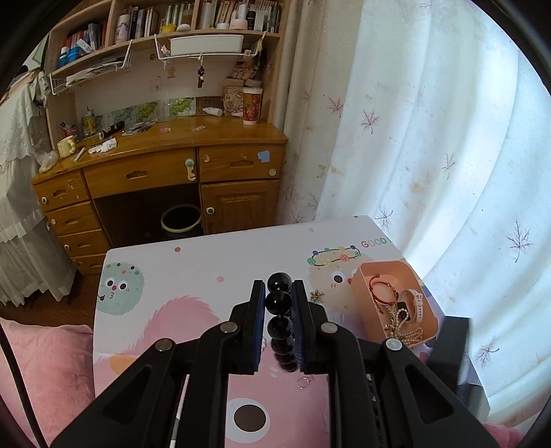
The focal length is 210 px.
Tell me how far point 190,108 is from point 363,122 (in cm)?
99.2

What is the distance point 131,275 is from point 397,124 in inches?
26.39

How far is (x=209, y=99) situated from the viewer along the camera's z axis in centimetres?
98.2

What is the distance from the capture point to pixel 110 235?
0.804m

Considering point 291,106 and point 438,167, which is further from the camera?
point 291,106

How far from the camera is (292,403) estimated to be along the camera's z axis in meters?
0.219

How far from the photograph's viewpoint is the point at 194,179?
75.8cm

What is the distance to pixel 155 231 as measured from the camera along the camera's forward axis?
125.5 centimetres

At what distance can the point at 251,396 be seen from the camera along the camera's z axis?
222 mm

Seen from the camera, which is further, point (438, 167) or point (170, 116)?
point (170, 116)

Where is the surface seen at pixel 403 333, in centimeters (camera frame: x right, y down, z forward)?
(23.2, 18.0, 30.0)

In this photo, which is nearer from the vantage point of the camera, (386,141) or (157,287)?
(157,287)

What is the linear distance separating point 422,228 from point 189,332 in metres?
0.514

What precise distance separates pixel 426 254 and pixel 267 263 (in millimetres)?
366

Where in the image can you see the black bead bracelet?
(280, 303)

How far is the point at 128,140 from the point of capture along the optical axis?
2.177 ft

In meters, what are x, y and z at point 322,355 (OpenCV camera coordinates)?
(0.018, 0.046, 0.070)

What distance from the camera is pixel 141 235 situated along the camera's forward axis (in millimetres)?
1177
